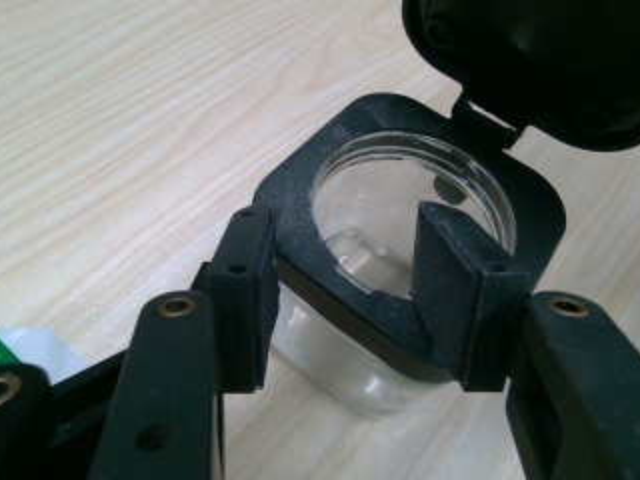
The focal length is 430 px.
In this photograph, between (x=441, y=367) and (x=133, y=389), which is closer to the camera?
(x=133, y=389)

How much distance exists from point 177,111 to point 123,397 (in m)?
0.211

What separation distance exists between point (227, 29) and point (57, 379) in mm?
243

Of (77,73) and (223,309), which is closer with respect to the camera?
(223,309)

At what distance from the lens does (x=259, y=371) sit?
0.083 meters

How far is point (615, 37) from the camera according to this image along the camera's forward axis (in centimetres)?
10.1

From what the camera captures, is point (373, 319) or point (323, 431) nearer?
point (373, 319)

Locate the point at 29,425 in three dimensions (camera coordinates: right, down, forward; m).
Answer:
(-0.036, 0.023, 0.053)

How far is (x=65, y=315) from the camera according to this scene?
0.567 ft

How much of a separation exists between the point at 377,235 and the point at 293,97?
103 millimetres

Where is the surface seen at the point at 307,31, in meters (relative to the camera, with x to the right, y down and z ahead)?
(-0.009, -0.140, 0.288)

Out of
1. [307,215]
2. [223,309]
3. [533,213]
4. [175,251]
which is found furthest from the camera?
[175,251]

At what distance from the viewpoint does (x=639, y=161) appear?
0.262 m

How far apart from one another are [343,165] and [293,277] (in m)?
0.040

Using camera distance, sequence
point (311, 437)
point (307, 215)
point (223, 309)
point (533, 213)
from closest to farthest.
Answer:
point (223, 309), point (307, 215), point (533, 213), point (311, 437)

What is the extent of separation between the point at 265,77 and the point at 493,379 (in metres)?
0.227

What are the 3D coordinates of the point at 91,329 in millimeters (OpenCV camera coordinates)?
(-91, 36, 171)

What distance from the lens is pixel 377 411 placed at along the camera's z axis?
0.546 feet

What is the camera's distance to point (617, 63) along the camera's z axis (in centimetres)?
10.5

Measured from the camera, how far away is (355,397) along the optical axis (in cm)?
16.7

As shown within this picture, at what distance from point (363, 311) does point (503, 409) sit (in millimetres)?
110

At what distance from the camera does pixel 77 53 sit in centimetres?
25.2

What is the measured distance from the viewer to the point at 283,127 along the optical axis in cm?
24.0
